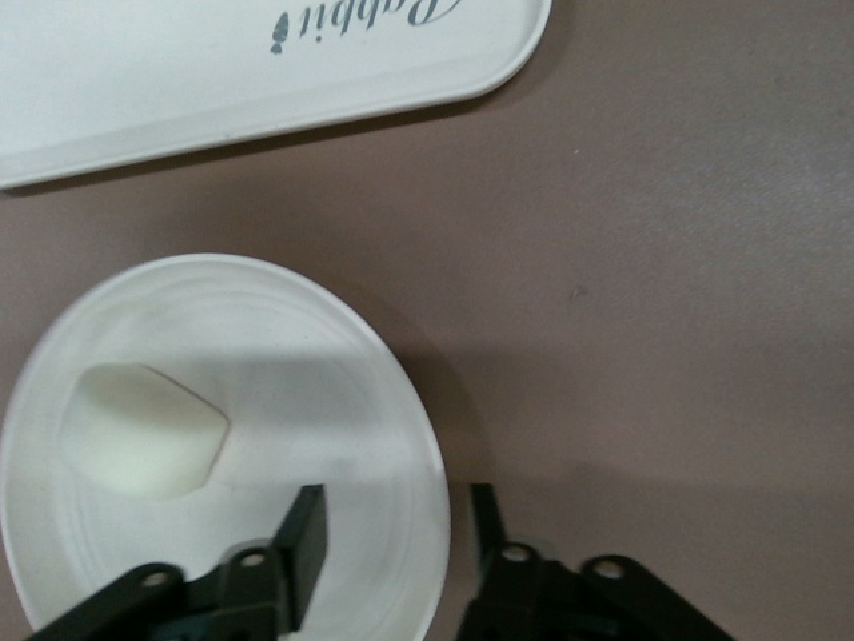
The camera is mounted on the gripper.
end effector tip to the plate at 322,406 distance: 6 centimetres
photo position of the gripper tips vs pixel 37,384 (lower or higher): lower
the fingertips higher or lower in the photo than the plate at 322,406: lower
